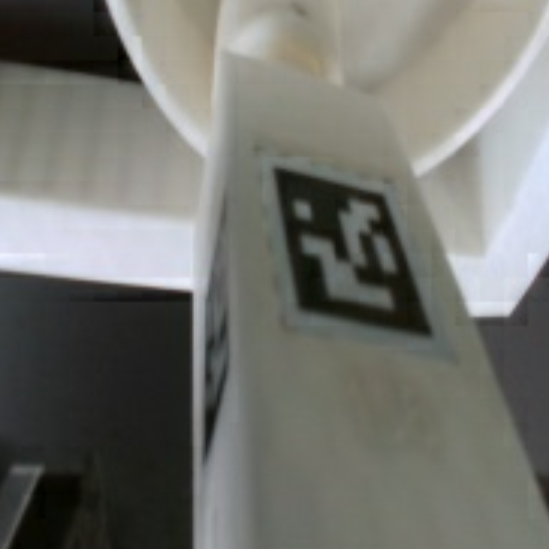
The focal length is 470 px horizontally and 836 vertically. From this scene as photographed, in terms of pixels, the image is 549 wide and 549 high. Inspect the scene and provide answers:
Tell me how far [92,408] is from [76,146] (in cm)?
14.1

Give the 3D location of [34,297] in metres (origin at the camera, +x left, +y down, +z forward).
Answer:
(0.105, 0.006, 0.208)

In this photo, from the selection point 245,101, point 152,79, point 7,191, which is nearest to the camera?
point 245,101

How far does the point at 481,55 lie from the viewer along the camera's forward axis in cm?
11.9

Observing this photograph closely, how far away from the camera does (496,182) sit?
14.4 centimetres

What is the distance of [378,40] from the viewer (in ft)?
0.44

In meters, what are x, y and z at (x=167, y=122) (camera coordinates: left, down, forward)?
(0.033, -0.027, 0.147)

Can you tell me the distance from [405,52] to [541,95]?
3.5 cm

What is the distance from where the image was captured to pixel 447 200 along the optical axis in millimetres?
152

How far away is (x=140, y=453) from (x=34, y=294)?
0.331 feet

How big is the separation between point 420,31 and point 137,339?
152 mm

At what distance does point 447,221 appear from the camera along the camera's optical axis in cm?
15.0

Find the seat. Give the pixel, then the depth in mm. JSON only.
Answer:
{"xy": [197, 37], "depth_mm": 123}

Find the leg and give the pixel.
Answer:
[333,279]

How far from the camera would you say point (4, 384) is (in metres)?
0.24

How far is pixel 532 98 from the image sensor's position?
0.13 meters

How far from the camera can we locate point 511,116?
0.449 feet

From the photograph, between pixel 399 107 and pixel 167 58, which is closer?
pixel 167 58

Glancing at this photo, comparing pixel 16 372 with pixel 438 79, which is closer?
pixel 438 79
